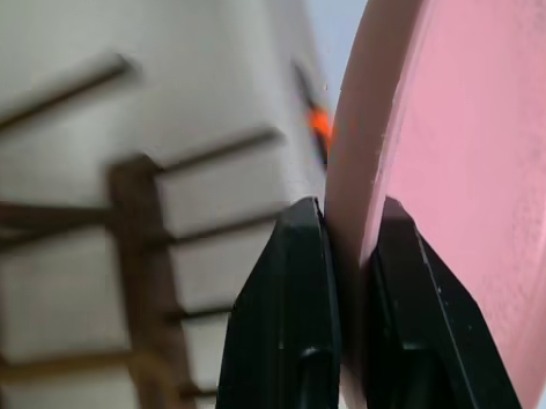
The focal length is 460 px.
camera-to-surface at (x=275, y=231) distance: 7.7 cm
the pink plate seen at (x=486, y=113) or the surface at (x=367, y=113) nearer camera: the surface at (x=367, y=113)
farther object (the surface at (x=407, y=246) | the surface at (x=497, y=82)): the surface at (x=497, y=82)
